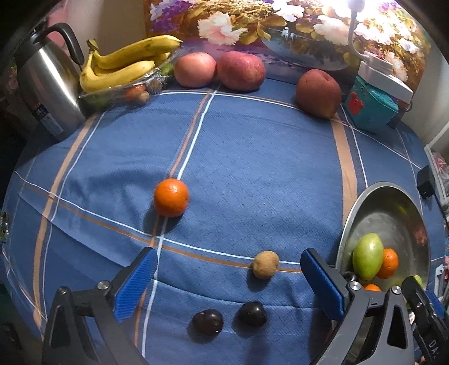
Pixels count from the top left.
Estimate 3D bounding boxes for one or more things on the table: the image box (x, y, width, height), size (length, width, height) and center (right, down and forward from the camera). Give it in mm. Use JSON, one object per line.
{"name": "dark plum", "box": [192, 309, 32, 27], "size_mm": [26, 25, 17], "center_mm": [-16, 119, 114]}
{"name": "dark plum", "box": [237, 301, 30, 26], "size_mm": [24, 23, 18], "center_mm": [23, 112, 117]}

